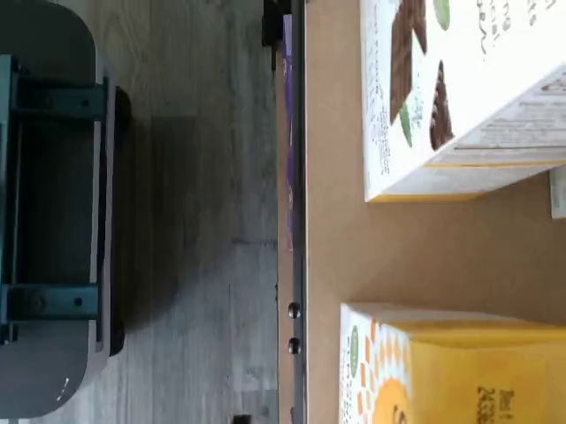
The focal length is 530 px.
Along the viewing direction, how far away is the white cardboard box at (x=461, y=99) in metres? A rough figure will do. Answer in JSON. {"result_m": 0.13}
